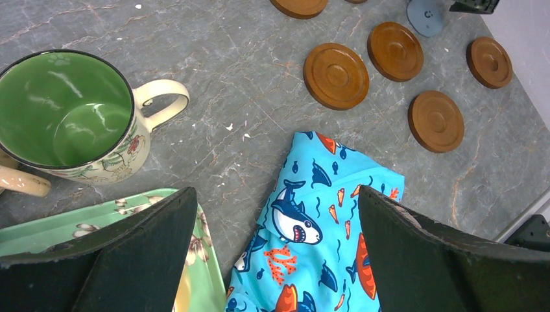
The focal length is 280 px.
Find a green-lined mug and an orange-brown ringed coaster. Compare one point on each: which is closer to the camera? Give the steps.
Green-lined mug: pixel (75, 127), depth ≈ 31.0 cm
Orange-brown ringed coaster: pixel (336, 81), depth ≈ 43.3 cm
Compare the depths: 31.0 < 43.3
Answer: green-lined mug
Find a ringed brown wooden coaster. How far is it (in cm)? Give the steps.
Location: (436, 121)
Edges: (421, 93), (450, 150)
Size in pixels = √((450 − 421)² + (150 − 93)²) = 64 px
Physical size ≈ 10.7 cm
Distance = focal length × physical size / size in pixels = 280 × 10.7 / 64 = 46.8 cm
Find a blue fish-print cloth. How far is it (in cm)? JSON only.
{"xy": [302, 272], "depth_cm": 32.9}
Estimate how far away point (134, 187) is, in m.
0.32
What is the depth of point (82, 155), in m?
0.31
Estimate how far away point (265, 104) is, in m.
0.40
